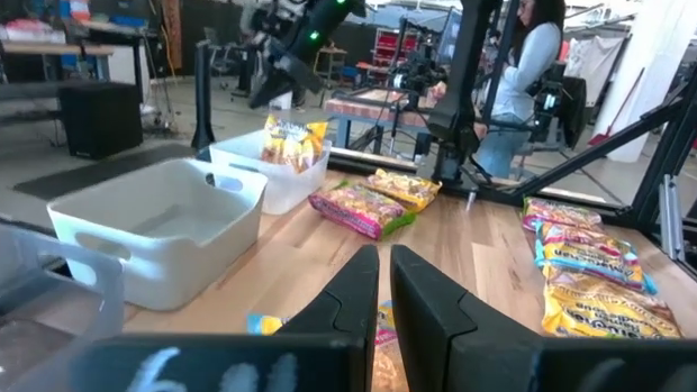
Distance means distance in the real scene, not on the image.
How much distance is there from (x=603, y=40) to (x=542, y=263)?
5.771m

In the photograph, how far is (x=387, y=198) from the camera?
0.594 metres

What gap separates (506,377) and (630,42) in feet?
20.088

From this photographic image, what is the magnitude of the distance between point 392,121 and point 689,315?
1406 millimetres

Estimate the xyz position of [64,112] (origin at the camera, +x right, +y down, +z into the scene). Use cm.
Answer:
(-222.2, -65.1, 286.3)

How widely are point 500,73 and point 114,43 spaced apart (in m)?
3.680

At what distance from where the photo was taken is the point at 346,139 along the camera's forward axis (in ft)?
6.141

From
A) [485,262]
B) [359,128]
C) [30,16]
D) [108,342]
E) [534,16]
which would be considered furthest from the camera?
[30,16]

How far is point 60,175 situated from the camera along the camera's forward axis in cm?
262.3

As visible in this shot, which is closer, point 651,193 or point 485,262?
point 485,262

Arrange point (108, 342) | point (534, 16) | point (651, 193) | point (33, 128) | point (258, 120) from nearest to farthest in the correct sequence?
point (108, 342), point (651, 193), point (534, 16), point (33, 128), point (258, 120)

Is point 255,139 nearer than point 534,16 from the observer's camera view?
Yes

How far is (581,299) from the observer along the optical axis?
380 millimetres

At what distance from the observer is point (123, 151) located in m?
3.171

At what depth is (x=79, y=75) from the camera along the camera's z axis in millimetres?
3499

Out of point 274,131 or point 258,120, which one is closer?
point 274,131

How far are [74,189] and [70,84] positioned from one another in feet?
3.246

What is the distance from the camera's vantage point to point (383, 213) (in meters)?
0.530

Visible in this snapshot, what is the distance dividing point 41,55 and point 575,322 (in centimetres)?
443.1

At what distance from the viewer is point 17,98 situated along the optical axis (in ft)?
9.914

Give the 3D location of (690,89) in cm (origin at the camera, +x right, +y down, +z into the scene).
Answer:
(55.6, -17.3, 57.9)

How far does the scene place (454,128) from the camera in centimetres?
66.4

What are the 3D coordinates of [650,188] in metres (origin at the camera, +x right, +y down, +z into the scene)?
(0.543, -0.014, 0.640)
